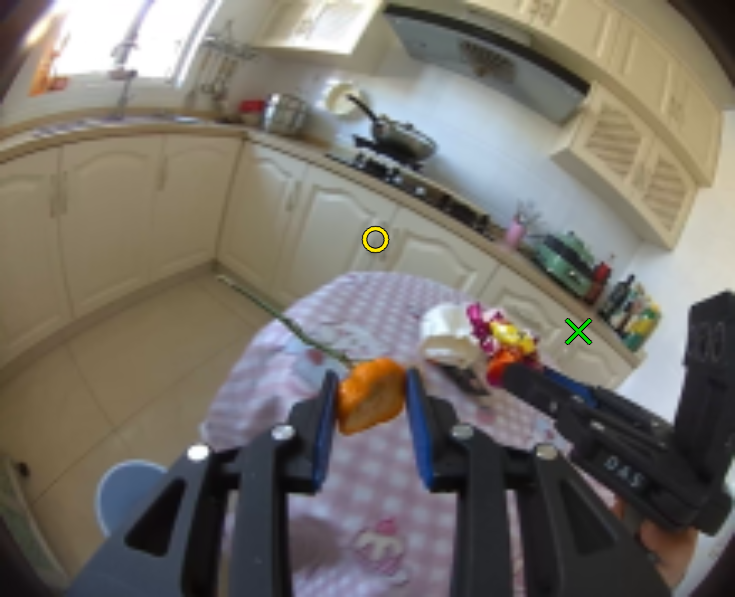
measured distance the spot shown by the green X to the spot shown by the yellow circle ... 0.863 meters
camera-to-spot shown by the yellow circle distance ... 1.028 meters
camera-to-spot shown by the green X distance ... 0.865 meters
